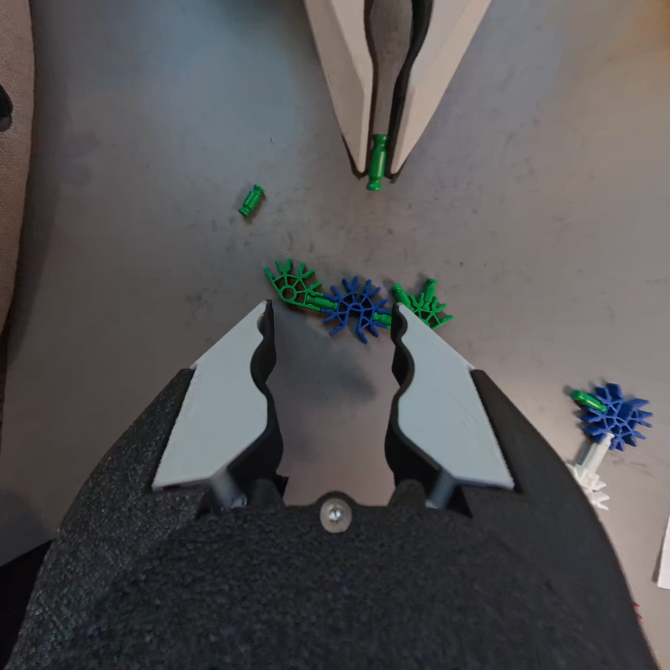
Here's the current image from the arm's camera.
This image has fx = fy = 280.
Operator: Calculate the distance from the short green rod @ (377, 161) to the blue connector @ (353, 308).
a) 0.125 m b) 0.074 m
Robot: b
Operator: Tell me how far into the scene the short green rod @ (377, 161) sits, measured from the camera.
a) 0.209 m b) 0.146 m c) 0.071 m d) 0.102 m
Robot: d
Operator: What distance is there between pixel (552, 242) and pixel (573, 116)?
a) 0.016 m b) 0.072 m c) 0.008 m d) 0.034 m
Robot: b
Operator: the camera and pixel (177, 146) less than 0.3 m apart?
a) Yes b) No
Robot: a
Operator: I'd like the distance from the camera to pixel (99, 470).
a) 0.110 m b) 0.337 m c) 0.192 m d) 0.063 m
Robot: d
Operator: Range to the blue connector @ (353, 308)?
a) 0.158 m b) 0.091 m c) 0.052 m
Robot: a
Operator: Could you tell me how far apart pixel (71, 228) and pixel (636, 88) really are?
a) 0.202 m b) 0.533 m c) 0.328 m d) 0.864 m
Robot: c
